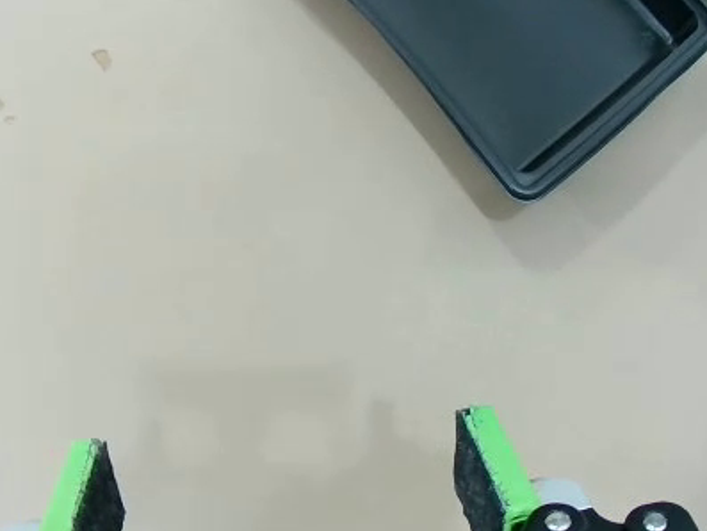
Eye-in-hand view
camera-to-bare table seen at (52, 221) distance	271 mm
point (415, 451) distance to camera	259 mm
real distance point (394, 280) to the bare table seen at (52, 221)	156 mm
point (551, 296) depth value	266 mm
